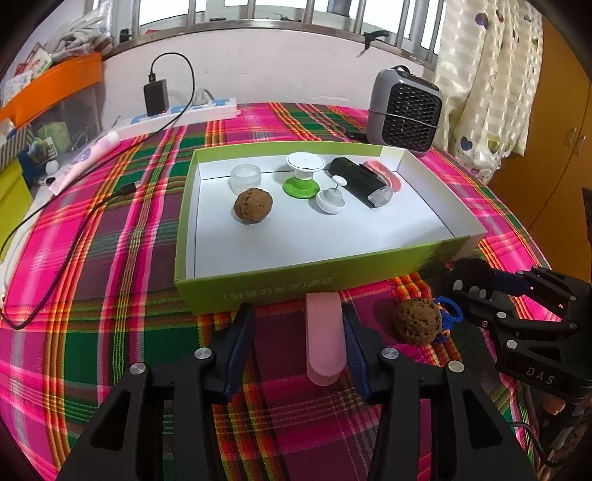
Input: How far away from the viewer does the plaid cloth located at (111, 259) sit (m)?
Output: Around 0.136 m.
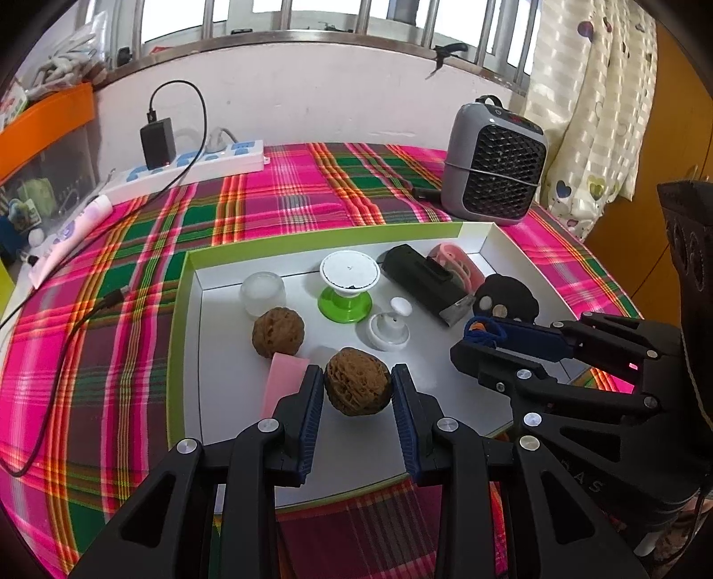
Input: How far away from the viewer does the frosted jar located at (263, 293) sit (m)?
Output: Around 0.150 m.
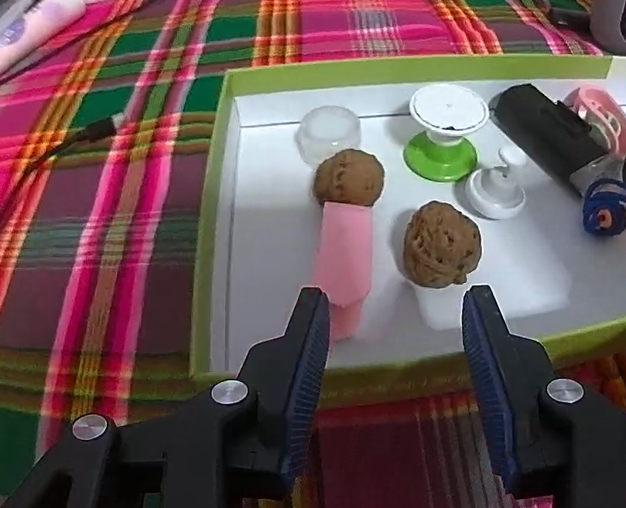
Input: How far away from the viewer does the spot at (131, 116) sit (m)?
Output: Around 0.249 m.
